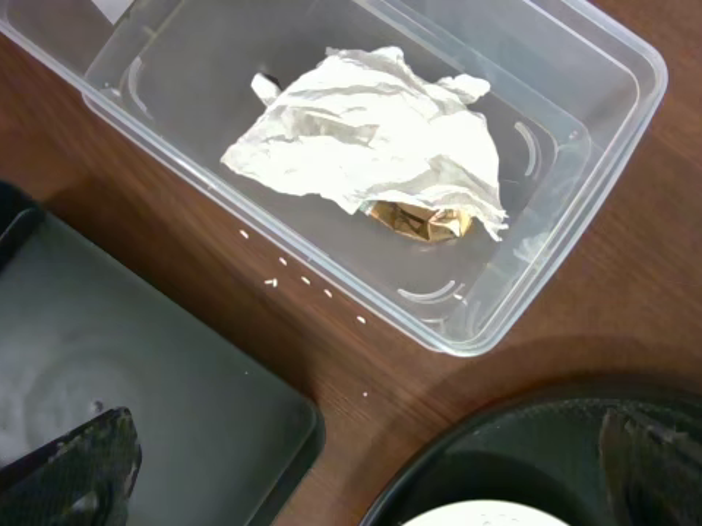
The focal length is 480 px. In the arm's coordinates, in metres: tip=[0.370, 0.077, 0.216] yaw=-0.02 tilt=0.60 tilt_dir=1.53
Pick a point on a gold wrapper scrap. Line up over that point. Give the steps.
Gold wrapper scrap: pixel (419, 219)
Where the gripper would land: (366, 364)
Offset right in the picture: about 0.032 m
Offset up in the picture: about 0.092 m
Picture right, in the arm's axes = (cos(yaw), sin(yaw)) = (cos(-0.02), sin(-0.02)) = (1.000, -0.020)
Picture up, in the arm's axes = (-sin(yaw), cos(yaw)) = (0.020, 1.000)
Move = offset right * picture right + offset up * picture up = 0.032 * (1.000, -0.020) + 0.092 * (0.020, 1.000) = (0.034, 0.091) m
New position = tip + move = (0.370, 0.077) + (0.034, 0.091) = (0.404, 0.168) m
Distance to move = sqrt(0.034^2 + 0.091^2) = 0.097 m
Lined up before moving (within 0.02 m)? 0.097 >= 0.02, so no
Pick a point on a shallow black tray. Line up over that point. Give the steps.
Shallow black tray: pixel (95, 364)
Where the gripper would land: (366, 364)
Offset right in the picture: about -0.181 m
Offset up in the picture: about -0.002 m
Picture right, in the arm's axes = (cos(yaw), sin(yaw)) = (cos(-0.02), sin(-0.02)) = (1.000, -0.020)
Picture up, in the arm's axes = (-sin(yaw), cos(yaw)) = (0.020, 1.000)
Move = offset right * picture right + offset up * picture up = -0.181 * (1.000, -0.020) + (-0.002) * (0.020, 1.000) = (-0.181, 0.002) m
New position = tip + move = (0.370, 0.077) + (-0.181, 0.002) = (0.189, 0.079) m
Distance to move = sqrt((-0.181)^2 + 0.002^2) = 0.181 m
Lined up before moving (within 0.02 m)? 0.181 >= 0.02, so no
